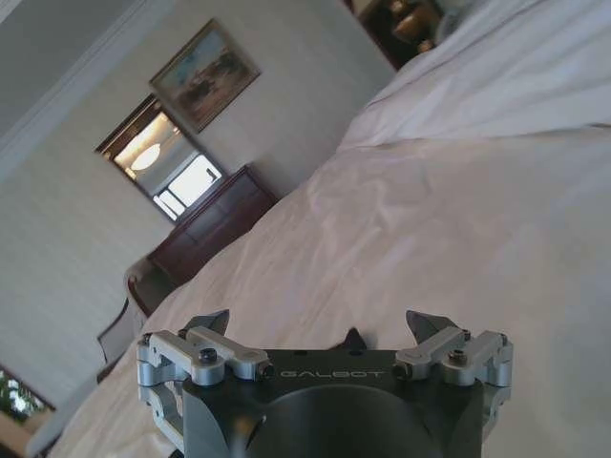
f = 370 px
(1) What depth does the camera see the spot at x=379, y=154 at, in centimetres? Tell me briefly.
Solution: The distance from the camera to the spot at x=379, y=154 is 89.1 centimetres.
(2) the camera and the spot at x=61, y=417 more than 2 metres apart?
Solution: yes
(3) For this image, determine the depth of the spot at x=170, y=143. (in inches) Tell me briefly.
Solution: The estimated depth of the spot at x=170, y=143 from the camera is 132.6 inches.
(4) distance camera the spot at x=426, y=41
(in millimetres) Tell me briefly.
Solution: The spot at x=426, y=41 has a depth from the camera of 2149 millimetres.
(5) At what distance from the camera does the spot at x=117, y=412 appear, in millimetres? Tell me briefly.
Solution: The spot at x=117, y=412 has a depth from the camera of 741 millimetres.
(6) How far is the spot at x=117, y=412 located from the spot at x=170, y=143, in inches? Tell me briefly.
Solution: The distance of the spot at x=117, y=412 from the spot at x=170, y=143 is about 117.6 inches.
